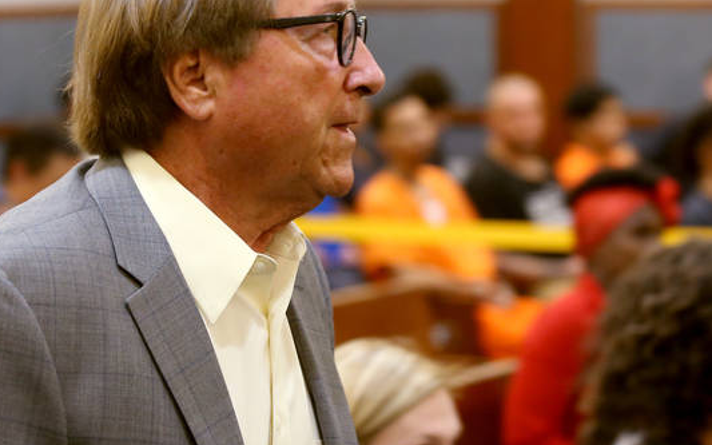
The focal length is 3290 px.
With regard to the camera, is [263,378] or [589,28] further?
[589,28]

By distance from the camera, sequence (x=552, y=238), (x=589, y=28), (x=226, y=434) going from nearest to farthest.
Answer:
(x=226, y=434)
(x=552, y=238)
(x=589, y=28)

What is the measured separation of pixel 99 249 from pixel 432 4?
1639 centimetres

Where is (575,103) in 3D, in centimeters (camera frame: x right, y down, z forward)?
(100, -54, 1501)

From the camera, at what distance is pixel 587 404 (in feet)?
19.6

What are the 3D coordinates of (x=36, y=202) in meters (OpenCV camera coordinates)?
(-0.28, -0.02, 2.92)

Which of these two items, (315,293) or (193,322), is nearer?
(193,322)

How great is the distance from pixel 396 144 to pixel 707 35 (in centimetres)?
604

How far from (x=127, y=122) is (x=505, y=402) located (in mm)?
4841

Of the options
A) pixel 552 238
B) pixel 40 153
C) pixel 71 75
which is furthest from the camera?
pixel 552 238

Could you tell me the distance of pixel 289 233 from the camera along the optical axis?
10.4 ft

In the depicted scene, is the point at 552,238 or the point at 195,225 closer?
the point at 195,225

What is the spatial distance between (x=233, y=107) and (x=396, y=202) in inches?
351

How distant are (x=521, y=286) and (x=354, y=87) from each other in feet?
30.3

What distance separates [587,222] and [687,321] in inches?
97.7

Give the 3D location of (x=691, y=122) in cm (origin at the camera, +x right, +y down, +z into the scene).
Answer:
(133, -40, 1311)

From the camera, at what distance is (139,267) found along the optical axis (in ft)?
9.24

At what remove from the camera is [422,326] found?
32.8ft

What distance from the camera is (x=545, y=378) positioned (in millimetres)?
7251

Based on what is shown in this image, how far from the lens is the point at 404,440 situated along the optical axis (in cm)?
508

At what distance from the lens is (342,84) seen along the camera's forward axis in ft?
9.74

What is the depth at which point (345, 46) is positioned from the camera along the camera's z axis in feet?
9.67

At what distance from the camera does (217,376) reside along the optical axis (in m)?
2.83
